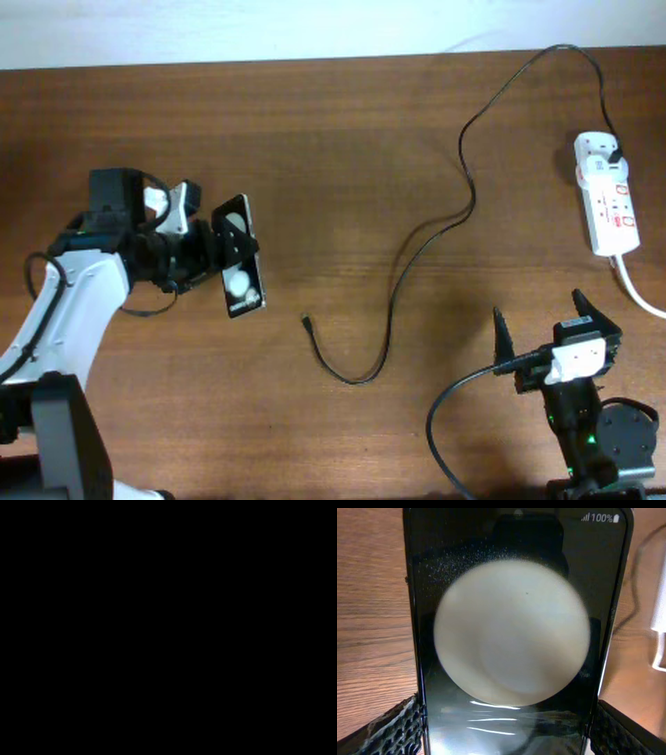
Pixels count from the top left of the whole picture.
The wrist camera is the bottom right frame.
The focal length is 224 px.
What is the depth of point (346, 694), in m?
0.141
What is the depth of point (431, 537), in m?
0.073
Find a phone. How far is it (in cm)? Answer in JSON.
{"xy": [510, 631], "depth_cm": 8.0}
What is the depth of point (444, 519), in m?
0.071
